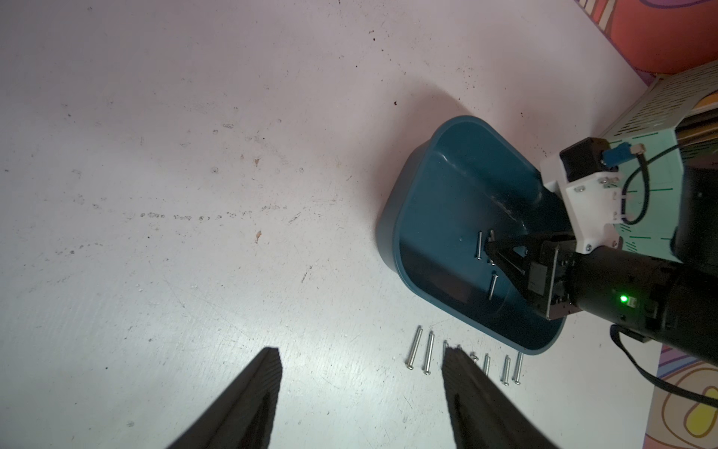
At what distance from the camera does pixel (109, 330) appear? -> 19.2 cm
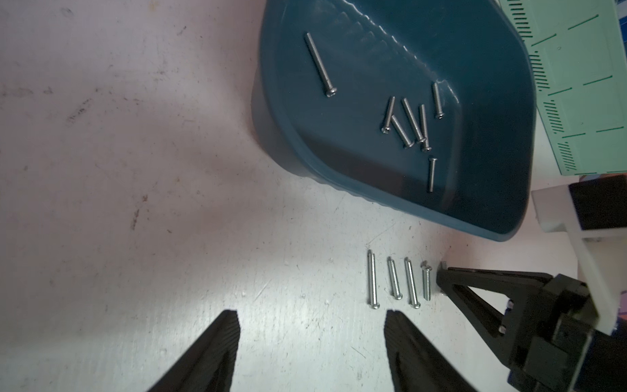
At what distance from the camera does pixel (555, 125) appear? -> 37.7 cm
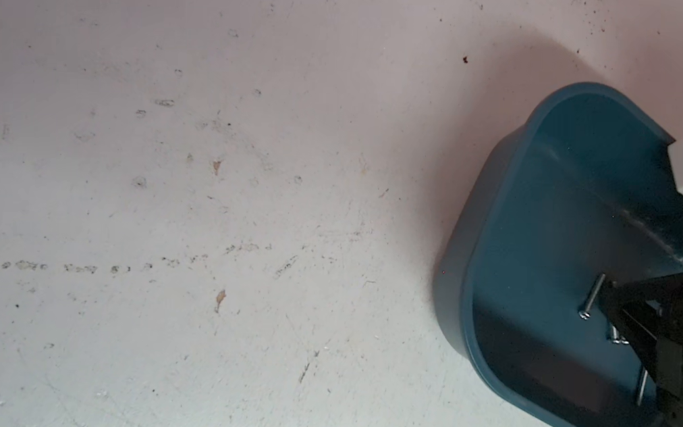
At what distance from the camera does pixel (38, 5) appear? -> 23.7 cm
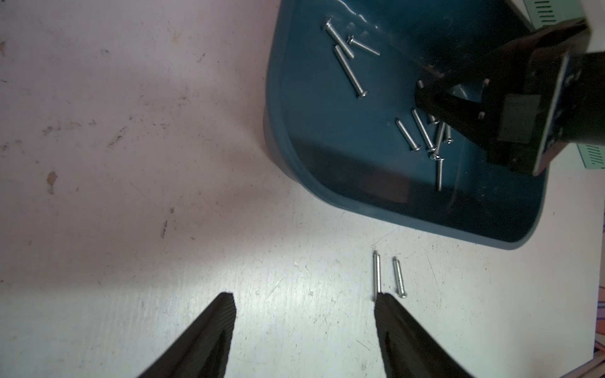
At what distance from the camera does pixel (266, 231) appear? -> 15.3 cm
